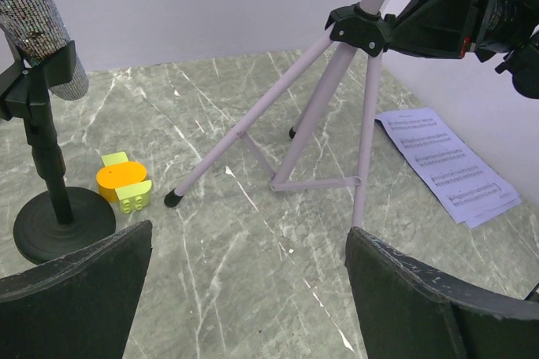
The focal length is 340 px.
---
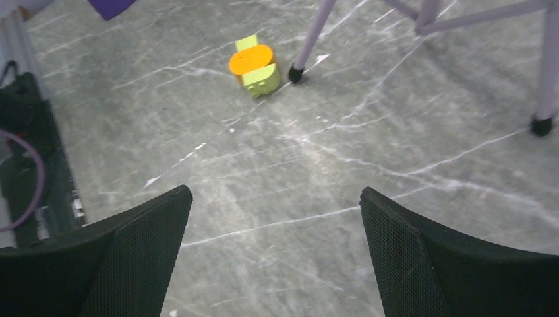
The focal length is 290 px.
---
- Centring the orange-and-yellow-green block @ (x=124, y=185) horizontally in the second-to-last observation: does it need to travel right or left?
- right
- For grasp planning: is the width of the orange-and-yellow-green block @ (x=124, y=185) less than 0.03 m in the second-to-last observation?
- no
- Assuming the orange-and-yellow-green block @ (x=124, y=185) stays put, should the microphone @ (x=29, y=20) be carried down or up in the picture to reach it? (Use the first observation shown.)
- down
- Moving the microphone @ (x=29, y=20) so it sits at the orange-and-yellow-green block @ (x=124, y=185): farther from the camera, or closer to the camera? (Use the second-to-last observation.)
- farther
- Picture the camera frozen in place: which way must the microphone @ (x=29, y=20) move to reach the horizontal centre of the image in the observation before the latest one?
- right
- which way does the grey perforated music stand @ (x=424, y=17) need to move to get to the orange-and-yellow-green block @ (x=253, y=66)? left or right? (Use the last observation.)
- left
